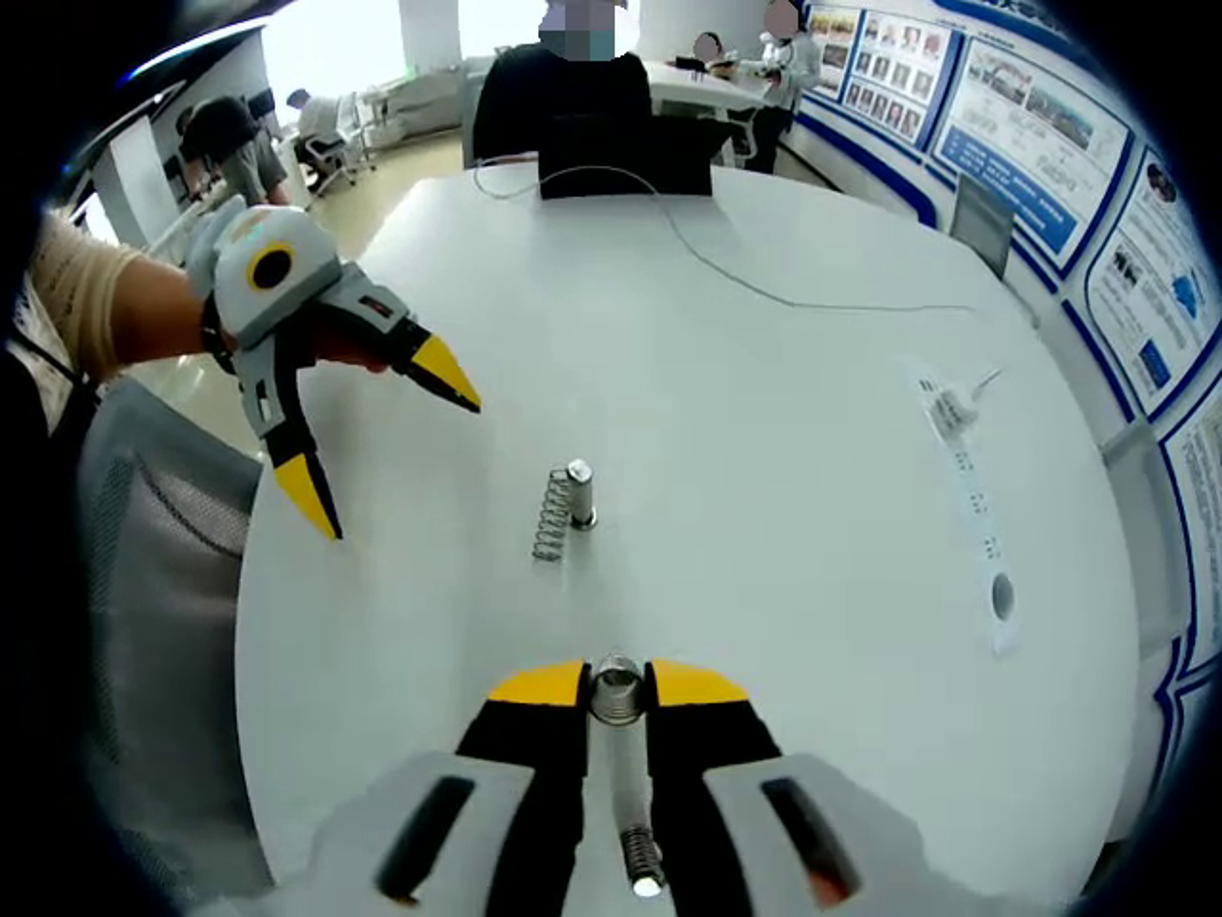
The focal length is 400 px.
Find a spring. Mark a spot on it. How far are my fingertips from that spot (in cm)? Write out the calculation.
Where the fingertips would meet: pixel (630, 655), depth ≈ 12.5 cm
Spring: pixel (554, 514), depth ≈ 22.4 cm
Ahead = object depth - fingertip depth = 22.4 - 12.5 = 9.9 cm
Right of the fingertips ≈ -4.0 cm
Down from the fingertips ≈ -3.8 cm
Distance = √(ahead² + right² + down²) = √(9.9² + (-4.0)² + (-3.8)²) = 11.3 cm
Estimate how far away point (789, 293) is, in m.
0.34
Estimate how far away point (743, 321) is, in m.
0.31
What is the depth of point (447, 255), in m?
0.34
